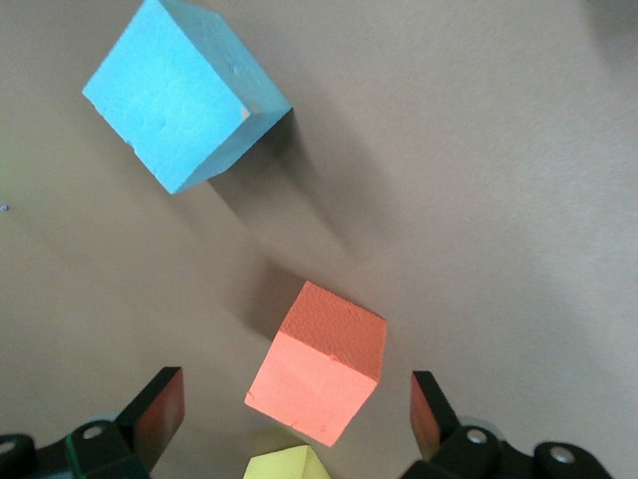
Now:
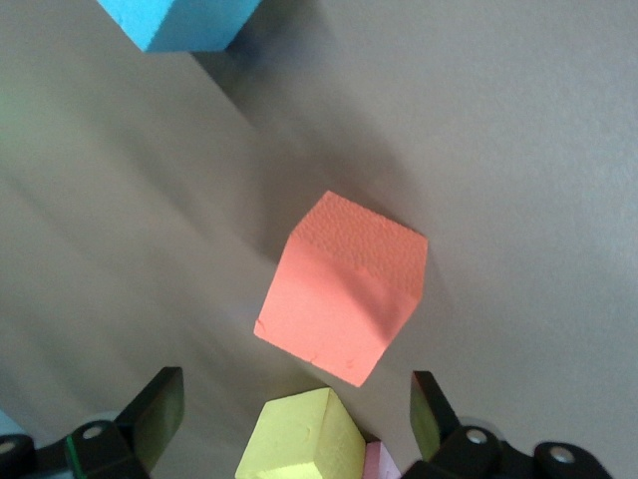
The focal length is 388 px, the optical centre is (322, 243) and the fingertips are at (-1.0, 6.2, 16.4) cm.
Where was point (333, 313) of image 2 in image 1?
[311, 388]
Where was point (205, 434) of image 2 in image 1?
out of view
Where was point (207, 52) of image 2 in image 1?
[217, 175]
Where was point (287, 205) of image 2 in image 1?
[273, 289]
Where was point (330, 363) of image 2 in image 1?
[307, 427]
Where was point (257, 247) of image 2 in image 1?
[249, 324]
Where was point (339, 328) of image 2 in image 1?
[316, 401]
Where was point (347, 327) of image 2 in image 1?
[322, 401]
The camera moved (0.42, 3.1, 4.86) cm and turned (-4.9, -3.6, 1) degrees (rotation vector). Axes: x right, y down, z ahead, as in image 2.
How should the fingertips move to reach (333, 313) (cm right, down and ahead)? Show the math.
In image 1: (311, 388)
Lens distortion: small
With the camera's turn undone = (311, 388) rotated by (4.9, 3.6, -1) degrees = (338, 351)
Disparity in y = 351 − 313 = 38 px
Pixels from centre = 351 − 243 = 108 px
Depth = (focal length × move down − pixels from centre × move ahead) ÷ disparity = (388 × 3.1 − 108 × 4.86) ÷ 38 = (1202.8 − 524.88) ÷ 38 = 677.92 ÷ 38 = 17.8 cm
Right of the camera = (x − centre x) × depth ÷ focal length = (333 − 322) × 17.8 ÷ 388 = 0.5 cm
Down from the camera = (y − centre y) × depth ÷ focal length = (313 − 243) × 17.8 ÷ 388 = 3.2 cm
Offset = (right, down, depth) − fingertips = (0.5, 3.2, 17.8) − (-1.0, 6.2, 16.4) = (1.5, -3.0, 1.4) cm
Between the fingers? no
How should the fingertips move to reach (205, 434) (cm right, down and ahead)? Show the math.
In image 1: out of view, so can't triangulate
Estimated depth ≈ 34.8 cm
Right of the camera ≈ -10.5 cm
Down from the camera ≈ 17.3 cm
Offset = (right, down, depth) − fingertips = (-10.5, 17.3, 34.8) − (-1.0, 6.2, 16.4) = (-9.5, 11.1, 18.4) cm
Between the fingers? no
